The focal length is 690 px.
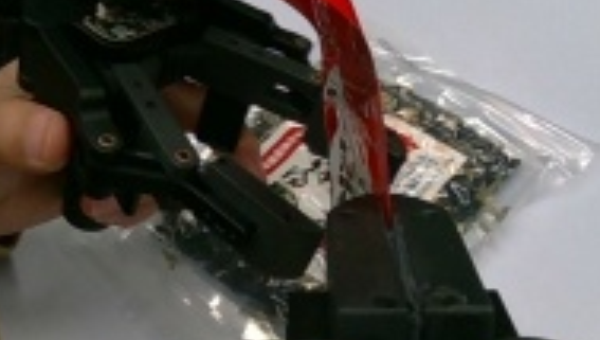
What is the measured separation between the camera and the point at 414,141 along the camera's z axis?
411 millimetres

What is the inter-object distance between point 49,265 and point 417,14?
31.1 centimetres

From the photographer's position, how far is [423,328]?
7.6 cm

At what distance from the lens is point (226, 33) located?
0.264m

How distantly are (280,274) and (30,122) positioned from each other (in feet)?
0.331

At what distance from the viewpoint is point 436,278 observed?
84 mm

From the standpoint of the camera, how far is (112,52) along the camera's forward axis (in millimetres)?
230

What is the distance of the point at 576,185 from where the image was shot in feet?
1.319

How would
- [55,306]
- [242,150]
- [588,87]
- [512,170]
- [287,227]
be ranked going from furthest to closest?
[588,87] → [512,170] → [55,306] → [242,150] → [287,227]

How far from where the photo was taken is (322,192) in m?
0.383

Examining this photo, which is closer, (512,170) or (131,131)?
(131,131)

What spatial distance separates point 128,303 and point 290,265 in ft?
0.562

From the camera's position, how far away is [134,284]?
360 millimetres

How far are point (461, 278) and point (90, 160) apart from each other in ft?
0.492

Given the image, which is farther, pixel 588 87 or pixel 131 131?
pixel 588 87

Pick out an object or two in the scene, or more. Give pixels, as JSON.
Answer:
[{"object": "clear bag", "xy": [465, 147]}]

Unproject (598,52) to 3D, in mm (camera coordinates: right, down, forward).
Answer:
(211, -83, 483)

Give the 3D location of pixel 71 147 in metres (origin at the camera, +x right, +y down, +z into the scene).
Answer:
(-0.078, -0.007, 0.240)
